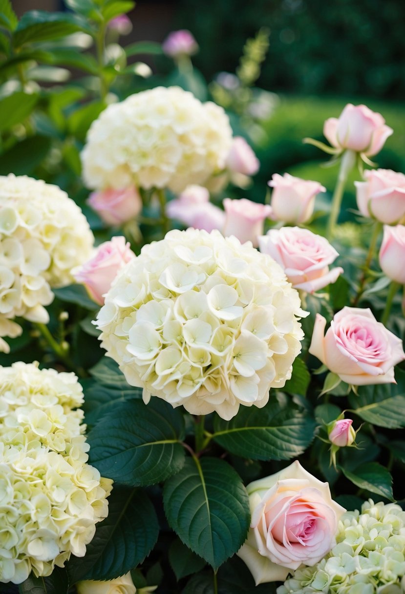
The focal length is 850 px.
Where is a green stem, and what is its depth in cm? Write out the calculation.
Pixel: (340, 189)
Endpoints: (328, 239), (350, 151)
Apparent span = √((350 - 328)² + (239 - 151)²) = 91 px
Physical span ≈ 10.3 cm
Depth = focal length · physical span / apparent span = 850 · 10.3 / 91 = 96.2 cm
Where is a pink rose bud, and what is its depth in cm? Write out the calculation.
Pixel: (357, 347)
Endpoints: (313, 327), (395, 364)
Apparent span = √((395 - 313)² + (364 - 327)²) = 90 px
Physical span ≈ 8.0 cm
Depth = focal length · physical span / apparent span = 850 · 8.0 / 90 = 75.6 cm
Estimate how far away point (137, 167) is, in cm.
101.8
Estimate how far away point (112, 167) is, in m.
1.033
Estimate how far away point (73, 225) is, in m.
0.901
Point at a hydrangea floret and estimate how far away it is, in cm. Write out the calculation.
Pixel: (202, 323)
Endpoints: (106, 298), (299, 346)
Apparent span = √((299 - 106)² + (346 - 298)²) = 199 px
Physical span ≈ 16.0 cm
Depth = focal length · physical span / apparent span = 850 · 16.0 / 199 = 68.3 cm
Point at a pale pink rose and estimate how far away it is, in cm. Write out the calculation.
Pixel: (288, 523)
Endpoints: (261, 583), (311, 475)
Apparent span = √((311 - 261)² + (583 - 475)²) = 119 px
Physical span ≈ 10.0 cm
Depth = focal length · physical span / apparent span = 850 · 10.0 / 119 = 71.4 cm
